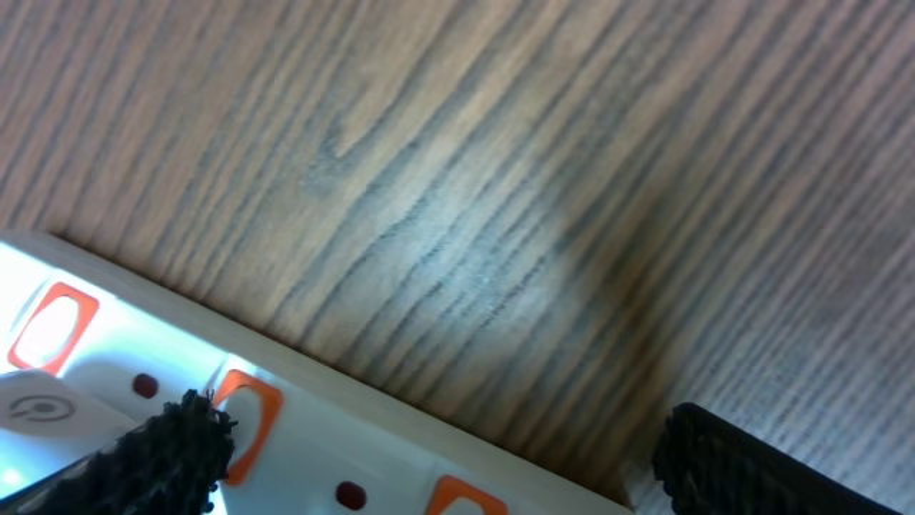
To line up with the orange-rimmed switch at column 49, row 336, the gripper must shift left.
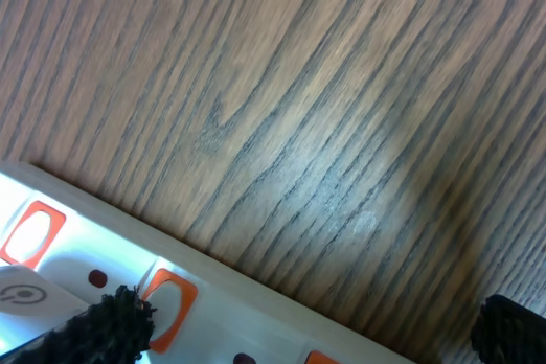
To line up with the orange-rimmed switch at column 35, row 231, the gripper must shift left.
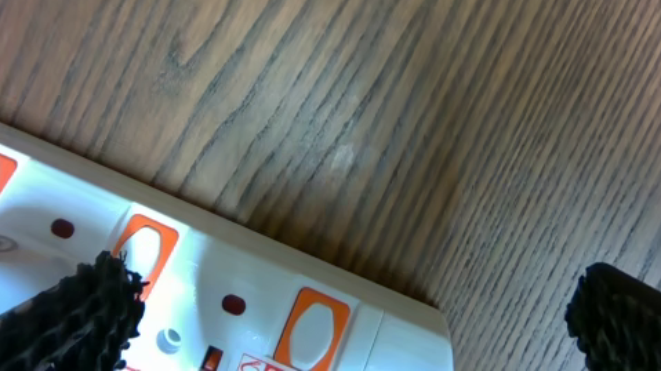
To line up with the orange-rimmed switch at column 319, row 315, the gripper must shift left.
